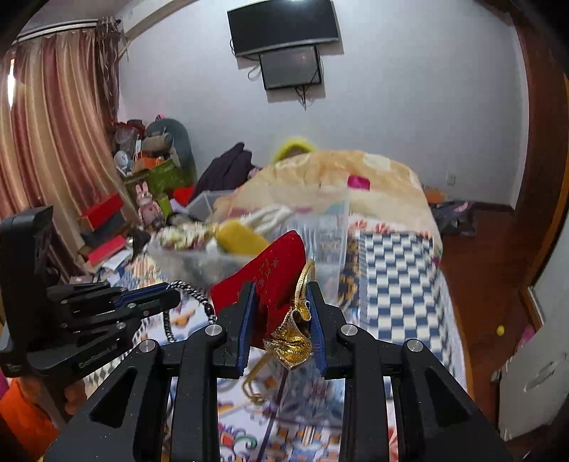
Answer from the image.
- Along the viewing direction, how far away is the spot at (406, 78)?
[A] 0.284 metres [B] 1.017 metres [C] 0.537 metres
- B
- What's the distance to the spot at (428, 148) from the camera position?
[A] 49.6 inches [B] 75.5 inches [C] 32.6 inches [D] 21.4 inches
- A
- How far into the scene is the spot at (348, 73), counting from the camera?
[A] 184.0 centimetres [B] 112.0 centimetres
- B
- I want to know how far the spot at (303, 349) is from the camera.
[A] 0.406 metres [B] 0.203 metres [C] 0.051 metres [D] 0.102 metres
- D
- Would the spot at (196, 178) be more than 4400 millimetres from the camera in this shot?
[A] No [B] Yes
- A
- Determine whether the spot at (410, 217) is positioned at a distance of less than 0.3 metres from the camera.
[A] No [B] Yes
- A
